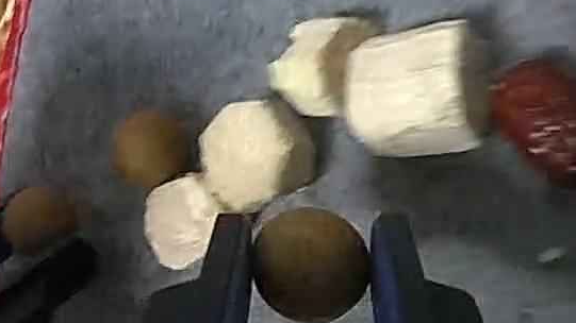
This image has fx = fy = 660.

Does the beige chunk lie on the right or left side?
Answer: Right.
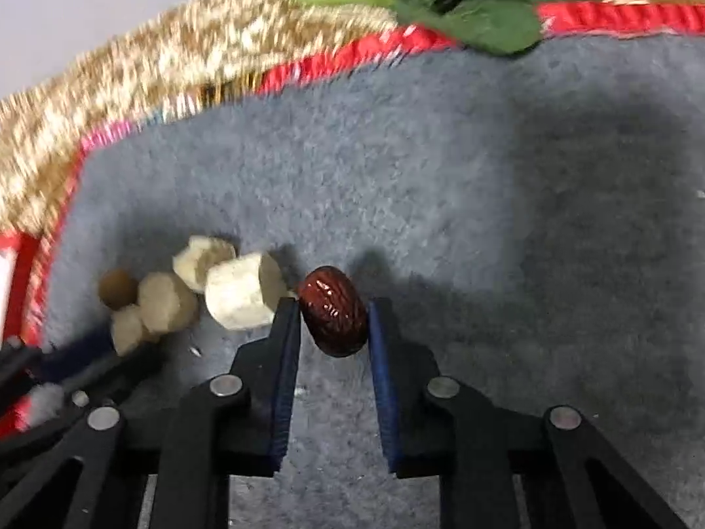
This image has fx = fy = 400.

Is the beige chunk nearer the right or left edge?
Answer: Left.
